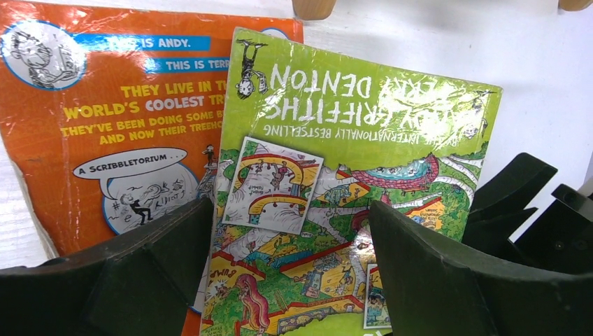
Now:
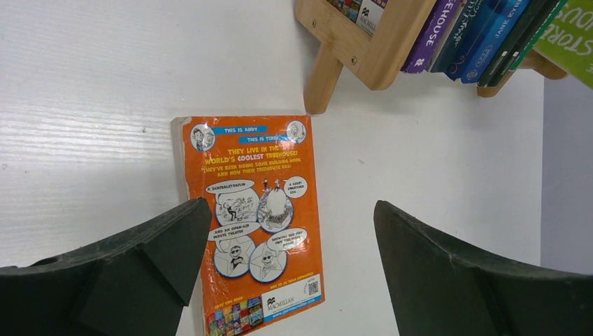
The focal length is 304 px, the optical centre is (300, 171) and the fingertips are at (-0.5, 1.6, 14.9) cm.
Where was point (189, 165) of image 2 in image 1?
[17, 122]
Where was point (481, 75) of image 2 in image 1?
out of view
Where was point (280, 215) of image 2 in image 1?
[244, 210]
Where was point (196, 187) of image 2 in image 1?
[45, 170]
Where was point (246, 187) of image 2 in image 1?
[169, 162]
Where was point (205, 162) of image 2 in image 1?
[64, 115]
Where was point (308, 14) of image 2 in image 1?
out of view
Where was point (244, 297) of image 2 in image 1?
out of view
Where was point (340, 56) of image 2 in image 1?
out of view
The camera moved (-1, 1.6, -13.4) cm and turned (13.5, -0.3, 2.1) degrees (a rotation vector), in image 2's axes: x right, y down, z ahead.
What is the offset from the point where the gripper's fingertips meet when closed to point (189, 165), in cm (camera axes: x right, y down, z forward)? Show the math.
Match in image 1: (17, 122)
Lens distortion: small
Corrected for the turn = (17, 122) rotated by (-13.5, 0.3, -2.1) degrees = (21, 204)
Parallax in x = 21 − 189 = -168 px
Pixels from centre = 21 − 300 = -279 px
Depth = (focal length × move right − pixels from centre × move ahead) / parallax = (304 × (-1) − (-279) × (-13.4)) / (-168) = (-304 − 3738.6) / (-168) = -4042.6 / (-168) = 24.1 cm
Right of the camera = (x − centre x) × depth / focal length = (189 − 300) × 24.1 / 304 = -8.8 cm
Down from the camera = (y − centre y) × depth / focal length = (165 − 171) × 24.1 / 304 = -0.5 cm
Offset = (right, down, depth) − fingertips = (-8.8, -0.5, 24.1) − (-0.5, 1.6, 14.9) = (-8.3, -2.1, 9.2) cm
Between the fingers? no
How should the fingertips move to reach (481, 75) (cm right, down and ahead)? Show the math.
Match in image 1: out of view, so can't triangulate
Estimated depth ≈ 26.2 cm
Right of the camera ≈ 15.8 cm
Down from the camera ≈ -8.3 cm
Offset = (right, down, depth) − fingertips = (15.8, -8.3, 26.2) − (-0.5, 1.6, 14.9) = (16.3, -9.9, 11.3) cm
Between the fingers? no
